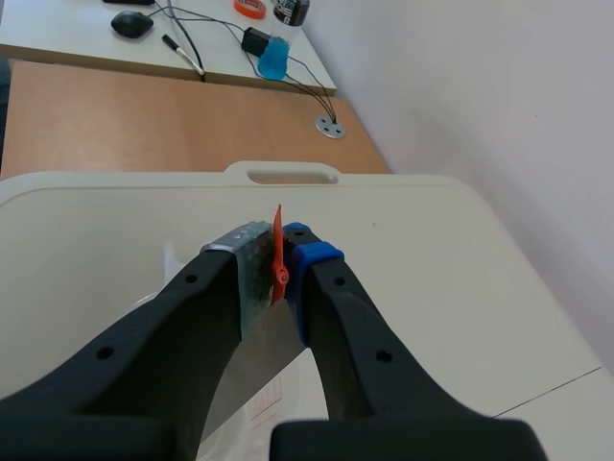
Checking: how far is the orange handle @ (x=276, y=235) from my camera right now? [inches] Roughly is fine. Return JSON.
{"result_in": 5}
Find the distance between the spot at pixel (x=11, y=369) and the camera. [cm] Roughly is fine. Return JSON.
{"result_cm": 22}
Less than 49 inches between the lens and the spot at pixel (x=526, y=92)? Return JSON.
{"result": true}
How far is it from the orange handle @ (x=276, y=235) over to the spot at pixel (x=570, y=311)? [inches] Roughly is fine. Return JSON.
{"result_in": 23}
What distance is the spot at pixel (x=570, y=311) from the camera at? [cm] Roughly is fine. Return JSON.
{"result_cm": 54}
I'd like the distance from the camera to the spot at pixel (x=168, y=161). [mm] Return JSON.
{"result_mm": 640}
